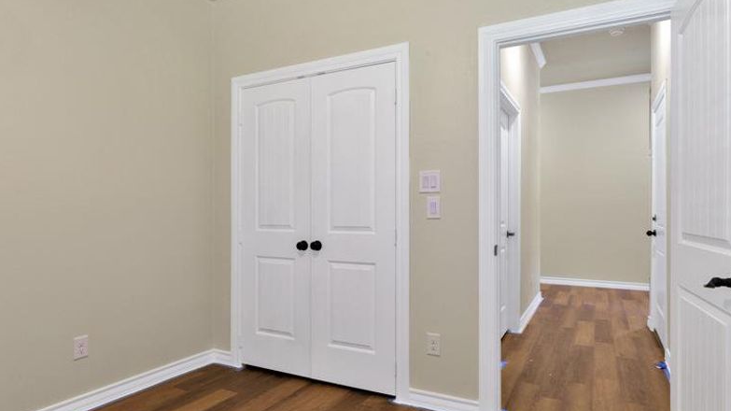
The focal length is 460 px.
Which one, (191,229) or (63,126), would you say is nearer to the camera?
(63,126)

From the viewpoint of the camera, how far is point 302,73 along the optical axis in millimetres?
3124

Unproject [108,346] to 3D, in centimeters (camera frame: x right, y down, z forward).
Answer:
(-158, 86, 277)

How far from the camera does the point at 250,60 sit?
11.1 feet

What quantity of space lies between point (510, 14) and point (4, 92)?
2.66m

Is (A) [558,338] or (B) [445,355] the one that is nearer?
(B) [445,355]

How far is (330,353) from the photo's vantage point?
2998 millimetres

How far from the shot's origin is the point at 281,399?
278cm

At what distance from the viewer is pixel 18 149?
2380 mm

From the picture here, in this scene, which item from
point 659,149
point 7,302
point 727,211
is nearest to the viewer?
point 727,211

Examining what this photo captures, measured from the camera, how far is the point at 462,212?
2.58 meters

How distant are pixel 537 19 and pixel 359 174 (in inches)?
51.5

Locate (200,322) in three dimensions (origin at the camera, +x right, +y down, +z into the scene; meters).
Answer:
(-1.24, 0.88, 3.39)

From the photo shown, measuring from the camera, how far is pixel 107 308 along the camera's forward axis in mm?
2781

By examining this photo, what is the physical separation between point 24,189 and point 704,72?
3144 mm

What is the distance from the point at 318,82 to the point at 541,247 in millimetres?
5164

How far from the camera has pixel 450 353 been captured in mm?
2597

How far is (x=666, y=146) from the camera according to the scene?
361 cm

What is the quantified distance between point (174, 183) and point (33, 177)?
0.91 metres

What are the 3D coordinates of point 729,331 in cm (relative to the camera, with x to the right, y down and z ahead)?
(116, 40, 145)

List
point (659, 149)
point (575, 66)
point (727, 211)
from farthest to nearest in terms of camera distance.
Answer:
1. point (575, 66)
2. point (659, 149)
3. point (727, 211)

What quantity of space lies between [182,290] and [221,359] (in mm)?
630

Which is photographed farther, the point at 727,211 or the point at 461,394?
the point at 461,394
